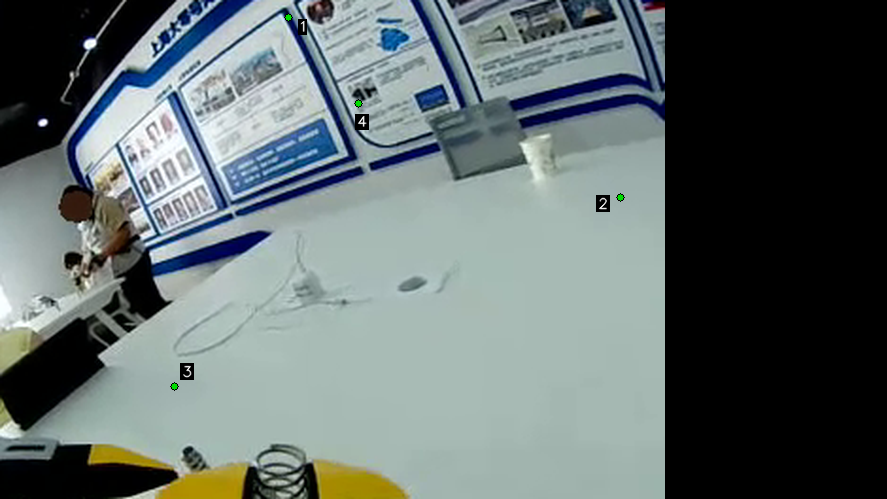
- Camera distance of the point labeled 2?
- 1.6 feet.
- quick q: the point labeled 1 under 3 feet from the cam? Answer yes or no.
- No.
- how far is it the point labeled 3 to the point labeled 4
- 6.9 feet.
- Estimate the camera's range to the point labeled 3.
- 1.6 feet.
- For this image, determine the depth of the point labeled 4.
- 7.5 feet.
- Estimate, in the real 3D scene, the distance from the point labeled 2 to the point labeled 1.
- 7.5 feet.
